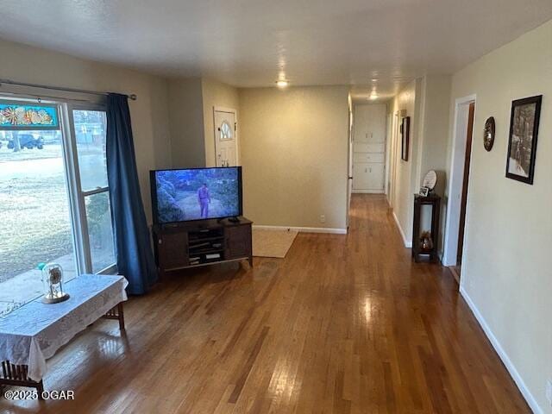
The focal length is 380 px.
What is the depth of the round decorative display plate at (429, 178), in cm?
478.9
